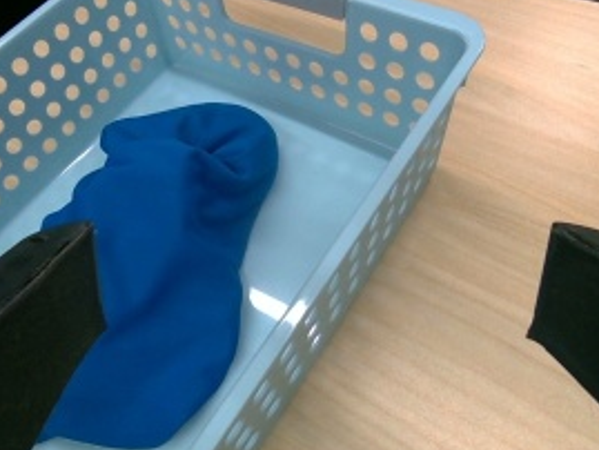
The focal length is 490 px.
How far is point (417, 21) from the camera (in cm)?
20.1
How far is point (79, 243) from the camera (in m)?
0.08
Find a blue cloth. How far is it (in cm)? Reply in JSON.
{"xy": [172, 263], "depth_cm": 20.2}
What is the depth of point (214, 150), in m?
0.25
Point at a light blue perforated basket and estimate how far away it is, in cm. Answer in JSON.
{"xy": [397, 74], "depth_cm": 22.6}
